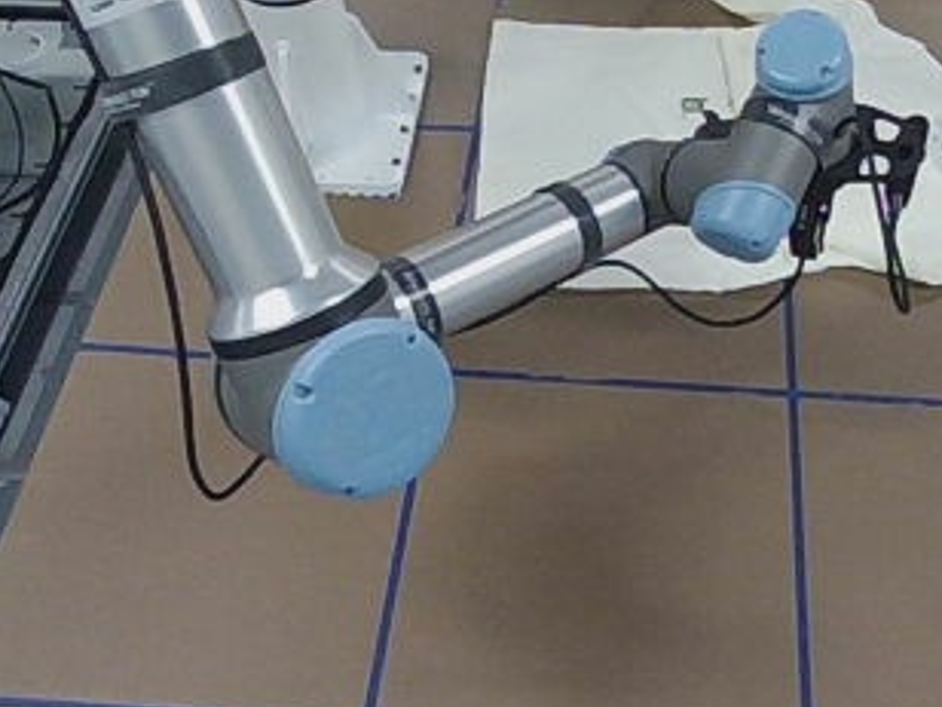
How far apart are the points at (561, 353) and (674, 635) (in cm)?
35.9
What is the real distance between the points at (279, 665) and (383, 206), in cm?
60.0
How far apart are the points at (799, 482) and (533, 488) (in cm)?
27.7
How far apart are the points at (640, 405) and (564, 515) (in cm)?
16.0
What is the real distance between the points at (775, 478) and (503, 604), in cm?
31.5
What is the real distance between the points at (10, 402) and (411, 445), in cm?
184.6
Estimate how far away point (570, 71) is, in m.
1.552
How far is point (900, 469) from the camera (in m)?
1.187
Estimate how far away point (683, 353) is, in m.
1.274
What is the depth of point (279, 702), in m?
1.037
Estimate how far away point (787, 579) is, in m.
1.113
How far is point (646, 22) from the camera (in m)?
1.626
